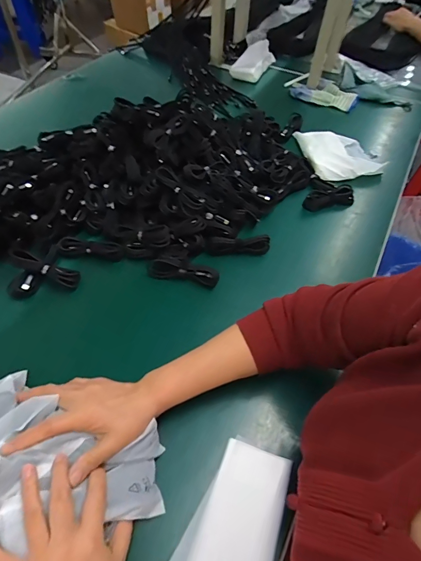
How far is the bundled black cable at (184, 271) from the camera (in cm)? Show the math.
Opposite edges: (149, 265), (219, 278)
Actual size ≈ 11.9 cm
Size in pixels = √((219 - 149)² + (278 - 265)²) = 71 px
Focal length ≈ 350 px
Distance = focal length × actual size / size in pixels = 350 × 11.9 / 71 = 58.7 cm
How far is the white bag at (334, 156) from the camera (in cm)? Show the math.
Opposite edges: (293, 134), (386, 163)
Actual size ≈ 23.5 cm
Size in pixels = √((386 - 293)² + (163 - 134)²) = 97 px
Distance = focal length × actual size / size in pixels = 350 × 23.5 / 97 = 84.8 cm
